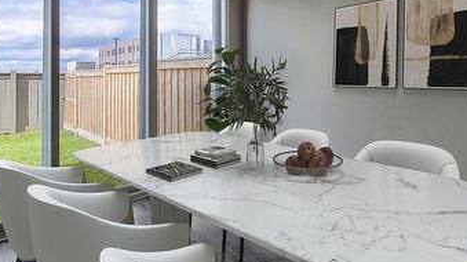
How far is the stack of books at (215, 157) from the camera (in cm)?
166.6
